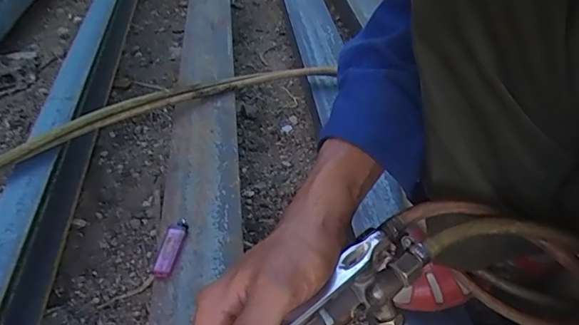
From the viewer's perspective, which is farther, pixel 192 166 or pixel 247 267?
pixel 192 166

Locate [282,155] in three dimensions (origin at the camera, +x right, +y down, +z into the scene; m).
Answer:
(-0.012, -0.012, 0.808)

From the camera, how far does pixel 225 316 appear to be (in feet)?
0.871

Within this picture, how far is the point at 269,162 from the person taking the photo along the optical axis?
2.586ft

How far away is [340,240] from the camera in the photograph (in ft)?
0.948

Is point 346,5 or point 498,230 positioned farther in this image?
point 346,5

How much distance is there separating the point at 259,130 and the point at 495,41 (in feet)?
2.100

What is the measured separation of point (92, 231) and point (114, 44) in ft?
1.632

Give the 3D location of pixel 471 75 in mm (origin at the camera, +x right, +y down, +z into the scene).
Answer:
(107, -51, 273)

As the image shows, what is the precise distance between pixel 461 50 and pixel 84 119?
1.726 ft

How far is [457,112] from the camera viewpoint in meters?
0.311

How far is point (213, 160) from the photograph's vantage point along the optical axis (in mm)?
653

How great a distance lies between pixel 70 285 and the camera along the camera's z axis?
1.946 ft

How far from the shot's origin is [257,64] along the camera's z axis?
3.434 feet

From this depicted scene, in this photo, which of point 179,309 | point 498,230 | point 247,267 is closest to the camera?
point 247,267

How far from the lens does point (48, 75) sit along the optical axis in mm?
1000

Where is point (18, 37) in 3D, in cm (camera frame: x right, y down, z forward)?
(-61.1, -28.2, 104.4)

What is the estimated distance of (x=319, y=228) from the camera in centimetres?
27.7

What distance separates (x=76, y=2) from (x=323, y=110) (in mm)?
936

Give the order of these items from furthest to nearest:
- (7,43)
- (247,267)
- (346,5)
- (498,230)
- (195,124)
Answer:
(346,5) > (7,43) > (195,124) > (498,230) > (247,267)

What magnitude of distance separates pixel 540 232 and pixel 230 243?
1.080 ft

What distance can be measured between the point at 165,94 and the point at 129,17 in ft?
1.690

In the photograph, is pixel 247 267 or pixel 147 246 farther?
pixel 147 246
